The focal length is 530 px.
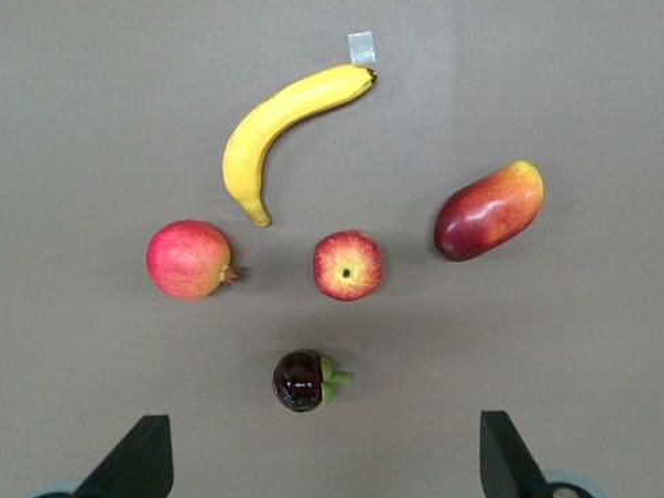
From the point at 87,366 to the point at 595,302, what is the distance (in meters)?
0.555

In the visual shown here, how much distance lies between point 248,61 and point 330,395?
13.53 inches

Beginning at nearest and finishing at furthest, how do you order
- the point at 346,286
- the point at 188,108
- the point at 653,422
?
1. the point at 346,286
2. the point at 188,108
3. the point at 653,422

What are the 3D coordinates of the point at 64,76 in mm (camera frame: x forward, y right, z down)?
(530, -268, -173)

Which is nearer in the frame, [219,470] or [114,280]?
[114,280]

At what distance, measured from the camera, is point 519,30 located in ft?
1.610

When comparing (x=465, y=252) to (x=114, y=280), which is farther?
(x=114, y=280)

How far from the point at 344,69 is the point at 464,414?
0.387 m

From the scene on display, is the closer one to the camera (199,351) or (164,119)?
(164,119)

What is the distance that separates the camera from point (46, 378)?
0.601 meters

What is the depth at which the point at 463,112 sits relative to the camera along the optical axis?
1.675 ft

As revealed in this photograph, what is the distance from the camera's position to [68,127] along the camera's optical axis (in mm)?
541

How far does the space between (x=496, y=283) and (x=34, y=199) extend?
491mm

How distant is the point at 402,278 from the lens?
55.0cm

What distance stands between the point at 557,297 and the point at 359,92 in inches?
11.65

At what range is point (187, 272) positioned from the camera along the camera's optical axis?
495 millimetres

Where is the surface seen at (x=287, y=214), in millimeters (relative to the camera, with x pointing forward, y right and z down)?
(544, -45, -36)

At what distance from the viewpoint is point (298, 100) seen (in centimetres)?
48.4

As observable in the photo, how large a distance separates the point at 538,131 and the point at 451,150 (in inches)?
3.54

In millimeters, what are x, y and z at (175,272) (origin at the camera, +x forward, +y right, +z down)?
(495, -144, 21)

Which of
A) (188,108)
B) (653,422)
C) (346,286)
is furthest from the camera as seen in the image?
(653,422)

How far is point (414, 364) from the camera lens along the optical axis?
0.568 meters

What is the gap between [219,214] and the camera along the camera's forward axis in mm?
549
